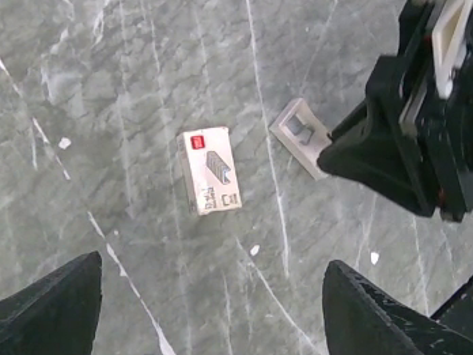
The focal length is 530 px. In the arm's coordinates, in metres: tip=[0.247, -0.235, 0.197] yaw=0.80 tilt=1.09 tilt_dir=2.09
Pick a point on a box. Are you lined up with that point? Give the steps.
Box: pixel (204, 150)
Going straight down, the gripper lands at: (77, 272)
Offset right in the picture ≈ 0.070 m
Offset up in the picture ≈ 0.077 m
Picture right, in the arm's axes = (cos(yaw), sin(yaw)) = (cos(0.80), sin(0.80)) = (0.697, 0.717)
Picture up, in the arm's axes = (-sin(yaw), cos(yaw)) = (-0.717, 0.697)
Move = offset right * picture right + offset up * picture up = 0.070 * (0.697, 0.717) + 0.077 * (-0.717, 0.697) = (-0.006, 0.104) m
Target = tip + move = (0.247, -0.235) + (-0.006, 0.104) = (0.241, -0.131) m
Distance to move = sqrt((-0.006)^2 + 0.104^2) = 0.104 m
Lined up (within 0.02 m)? 0.104 >= 0.02, so no
